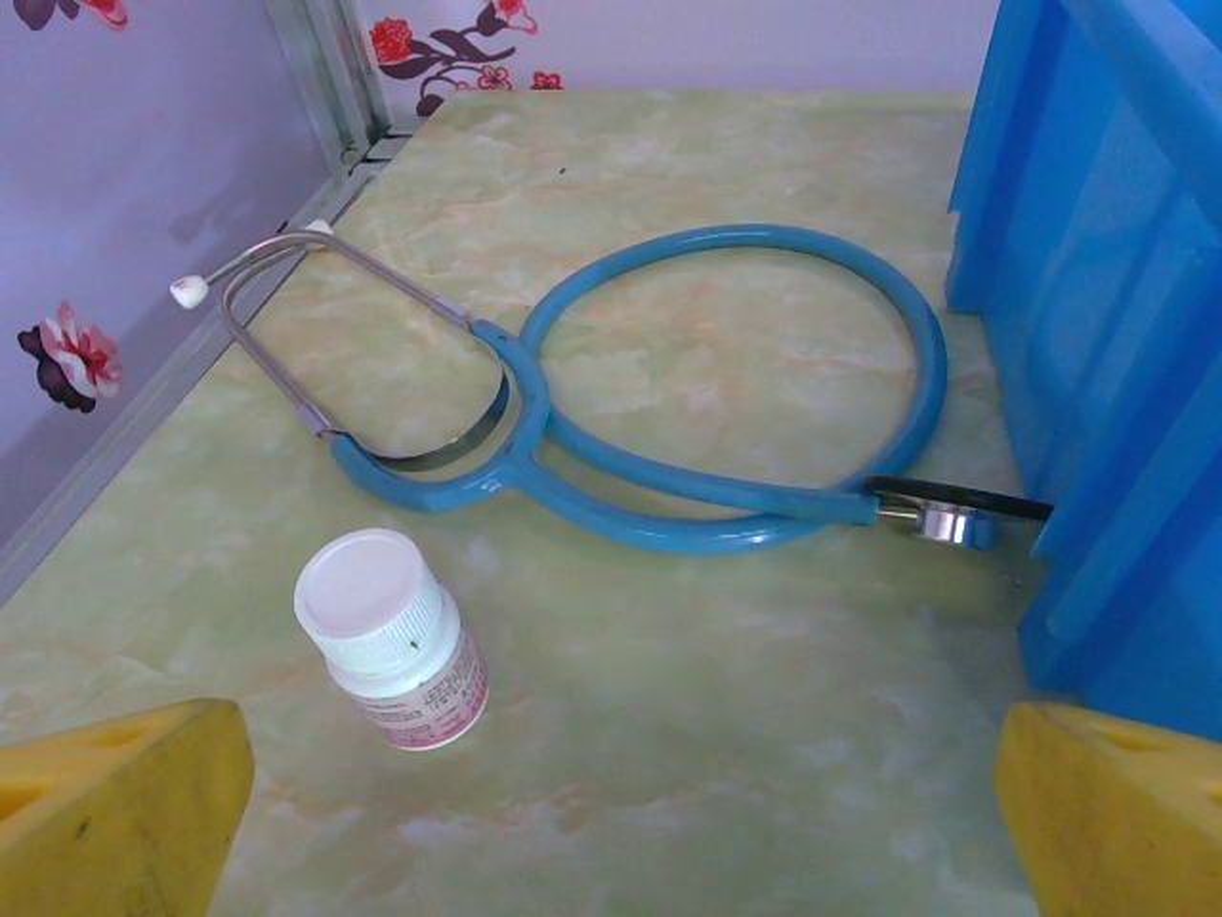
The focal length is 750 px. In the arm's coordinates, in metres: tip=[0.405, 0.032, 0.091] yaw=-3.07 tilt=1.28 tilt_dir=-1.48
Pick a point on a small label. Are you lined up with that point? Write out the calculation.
Small label: pixel (440, 711)
Going straight down, the gripper lands at: (649, 873)
Offset right in the picture ≈ -0.043 m
Offset up in the picture ≈ 0.028 m
Picture right, in the arm's axes = (cos(yaw), sin(yaw)) = (cos(-3.07), sin(-3.07)) = (-0.997, -0.072)
Picture up, in the arm's axes = (-sin(yaw), cos(yaw)) = (0.072, -0.997)
Move = offset right × picture right + offset up × picture up = -0.043 × (-0.997, -0.072) + 0.028 × (0.072, -0.997) = (0.045, -0.025) m
Goal = tip + move = (0.405, 0.032) + (0.045, -0.025) = (0.450, 0.007) m
Length of the move = √(0.045² + (-0.025)²) = 0.051 m
Lined up (within 0.02 m)? 0.051 ≥ 0.02, so no
